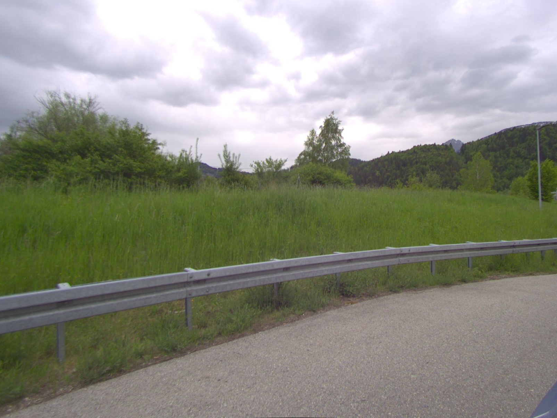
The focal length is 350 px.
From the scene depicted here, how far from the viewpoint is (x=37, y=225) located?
623cm

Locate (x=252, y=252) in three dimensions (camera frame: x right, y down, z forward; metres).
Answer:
(-0.56, 0.91, 7.64)

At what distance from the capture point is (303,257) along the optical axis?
25.5ft

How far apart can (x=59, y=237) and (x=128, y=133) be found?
702 centimetres

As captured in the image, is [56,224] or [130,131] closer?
[56,224]

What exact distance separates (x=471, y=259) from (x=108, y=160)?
451 inches

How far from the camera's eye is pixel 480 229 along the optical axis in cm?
1122

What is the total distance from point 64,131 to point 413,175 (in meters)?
37.4

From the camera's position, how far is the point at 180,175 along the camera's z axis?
14.5 meters

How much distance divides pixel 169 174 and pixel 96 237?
8.29 m

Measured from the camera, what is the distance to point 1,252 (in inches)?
221

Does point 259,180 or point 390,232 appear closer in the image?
point 390,232

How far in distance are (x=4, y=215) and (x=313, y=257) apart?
592 cm

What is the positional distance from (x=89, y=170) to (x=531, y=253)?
1398 cm

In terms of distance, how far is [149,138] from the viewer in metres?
14.2

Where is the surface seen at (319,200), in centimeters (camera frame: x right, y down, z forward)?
(148, -30, 1240)

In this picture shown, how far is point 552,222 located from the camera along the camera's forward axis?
15516mm

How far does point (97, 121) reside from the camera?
46.1 feet

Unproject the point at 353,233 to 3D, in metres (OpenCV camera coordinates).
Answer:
(2.12, 0.66, 9.63)

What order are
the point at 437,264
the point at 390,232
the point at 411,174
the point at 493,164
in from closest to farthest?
1. the point at 437,264
2. the point at 390,232
3. the point at 411,174
4. the point at 493,164

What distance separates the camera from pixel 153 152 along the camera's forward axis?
14633mm

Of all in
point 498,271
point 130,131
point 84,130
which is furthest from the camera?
point 130,131

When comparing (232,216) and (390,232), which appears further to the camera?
(390,232)
